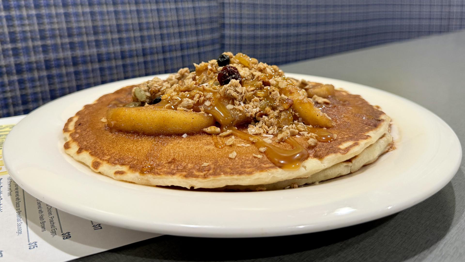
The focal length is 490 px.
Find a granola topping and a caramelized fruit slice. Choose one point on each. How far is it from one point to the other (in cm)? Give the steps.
Granola topping: at (247, 104), depth ≈ 35.1 cm
Caramelized fruit slice: at (157, 120), depth ≈ 32.8 cm
Offset in the image plane ≈ 6.2 cm
Depth offset = 35.1 - 32.8 = 2.3 cm
Straight-line distance = √(offset in the image plane² + depth offset²) = √(6.2² + 2.3²) = 6.6 cm
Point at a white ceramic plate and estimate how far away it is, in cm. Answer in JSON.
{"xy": [237, 210], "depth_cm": 24.9}
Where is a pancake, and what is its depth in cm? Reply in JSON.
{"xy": [203, 149], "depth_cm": 31.2}
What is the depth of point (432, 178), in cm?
27.6
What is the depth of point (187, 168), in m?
0.29
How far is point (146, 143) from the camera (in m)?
0.32
